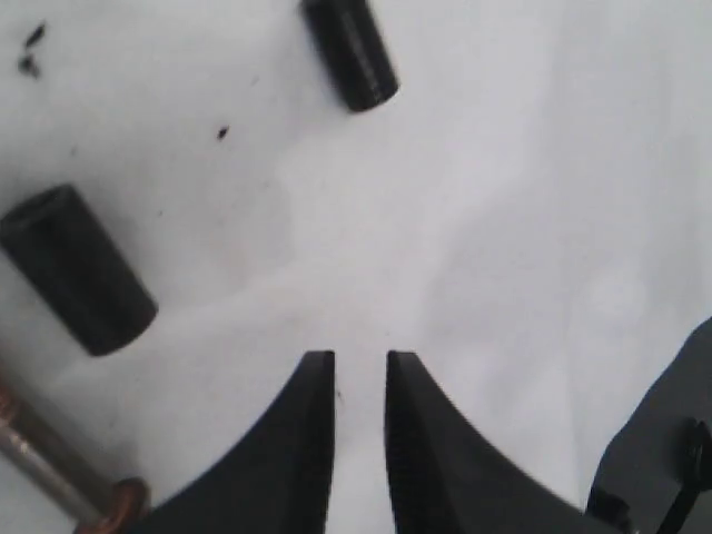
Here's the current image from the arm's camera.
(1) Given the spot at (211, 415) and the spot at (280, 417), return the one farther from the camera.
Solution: the spot at (211, 415)
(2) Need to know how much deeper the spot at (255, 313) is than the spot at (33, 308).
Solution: 0.04 m
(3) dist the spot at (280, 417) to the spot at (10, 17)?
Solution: 0.09 m
